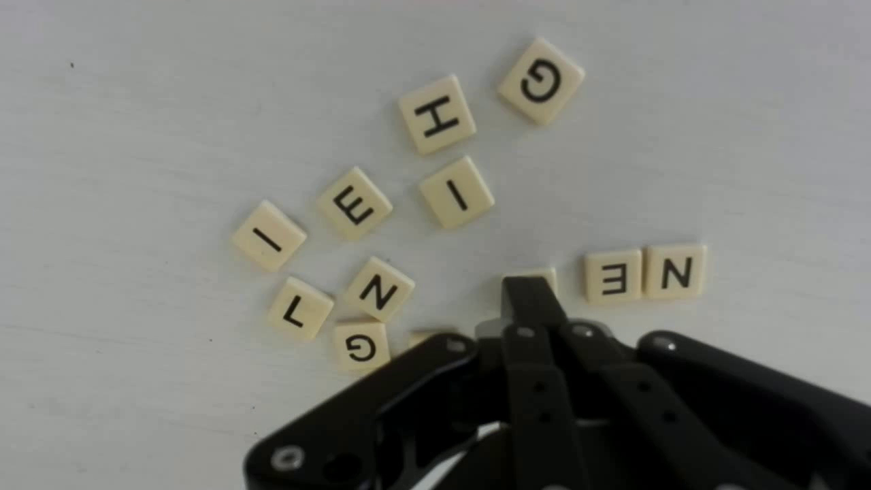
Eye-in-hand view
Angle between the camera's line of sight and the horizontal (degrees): 67
